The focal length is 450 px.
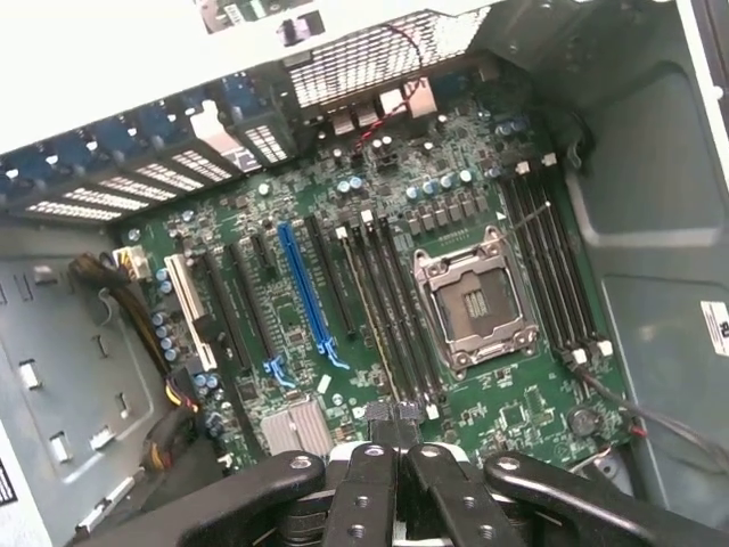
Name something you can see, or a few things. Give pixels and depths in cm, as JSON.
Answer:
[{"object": "motherboard", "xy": [341, 182], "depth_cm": 32.1}]

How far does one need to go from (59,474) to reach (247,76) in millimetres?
208

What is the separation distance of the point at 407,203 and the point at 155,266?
0.190 m

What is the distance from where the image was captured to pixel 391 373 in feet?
1.098

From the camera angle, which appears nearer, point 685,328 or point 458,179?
point 685,328

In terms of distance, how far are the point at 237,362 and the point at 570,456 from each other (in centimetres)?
26.5

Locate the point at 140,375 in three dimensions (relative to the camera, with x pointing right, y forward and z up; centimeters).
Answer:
(-15.2, 30.5, -6.6)

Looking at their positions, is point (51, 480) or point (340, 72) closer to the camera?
point (51, 480)

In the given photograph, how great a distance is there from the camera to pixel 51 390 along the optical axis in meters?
0.222

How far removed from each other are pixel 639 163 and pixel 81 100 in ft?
0.926

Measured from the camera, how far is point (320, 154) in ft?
1.073

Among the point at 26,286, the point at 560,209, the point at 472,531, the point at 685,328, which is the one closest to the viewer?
the point at 472,531

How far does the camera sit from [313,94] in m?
0.273

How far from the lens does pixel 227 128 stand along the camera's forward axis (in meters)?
0.222

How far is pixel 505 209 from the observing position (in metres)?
0.333

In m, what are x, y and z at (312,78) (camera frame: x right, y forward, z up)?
(-0.028, 0.248, 0.111)

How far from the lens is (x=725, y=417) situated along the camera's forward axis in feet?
0.824

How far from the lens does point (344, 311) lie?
0.326m
